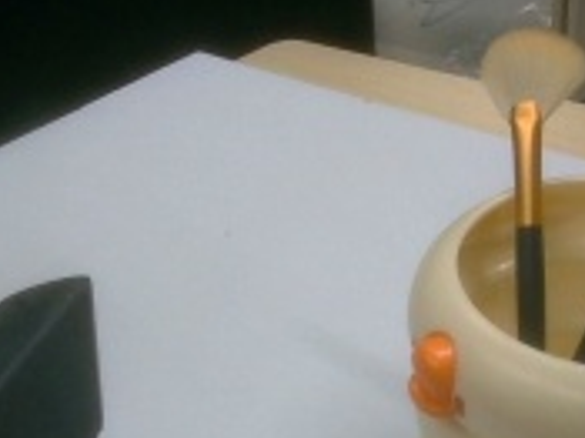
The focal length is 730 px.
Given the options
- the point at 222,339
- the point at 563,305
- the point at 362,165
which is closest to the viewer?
the point at 563,305

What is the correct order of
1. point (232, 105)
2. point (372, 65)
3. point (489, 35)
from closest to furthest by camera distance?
point (232, 105), point (372, 65), point (489, 35)

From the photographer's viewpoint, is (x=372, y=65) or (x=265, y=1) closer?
(x=372, y=65)

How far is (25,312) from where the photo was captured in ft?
0.279

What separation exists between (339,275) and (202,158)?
0.165 metres

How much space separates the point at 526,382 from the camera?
163 mm

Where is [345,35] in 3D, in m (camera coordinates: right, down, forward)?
(0.096, -0.329, 1.333)

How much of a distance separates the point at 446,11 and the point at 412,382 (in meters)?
2.673

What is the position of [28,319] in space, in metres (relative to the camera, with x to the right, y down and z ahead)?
(-0.030, 0.012, 0.083)

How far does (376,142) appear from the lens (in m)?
0.471

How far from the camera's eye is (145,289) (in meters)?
0.377

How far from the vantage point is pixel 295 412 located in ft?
0.953

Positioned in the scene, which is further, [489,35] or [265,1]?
[489,35]

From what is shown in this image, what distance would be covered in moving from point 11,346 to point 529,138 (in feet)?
0.559

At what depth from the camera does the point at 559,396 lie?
159 millimetres

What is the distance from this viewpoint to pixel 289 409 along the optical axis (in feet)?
0.962

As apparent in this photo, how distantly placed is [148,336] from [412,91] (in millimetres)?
316

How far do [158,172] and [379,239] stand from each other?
170 mm

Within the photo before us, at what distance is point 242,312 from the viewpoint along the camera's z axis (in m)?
0.349

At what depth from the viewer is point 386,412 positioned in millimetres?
284

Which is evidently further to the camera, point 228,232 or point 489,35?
point 489,35

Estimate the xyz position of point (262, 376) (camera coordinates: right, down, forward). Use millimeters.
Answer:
(-13, 68, 311)

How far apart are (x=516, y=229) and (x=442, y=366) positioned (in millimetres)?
57
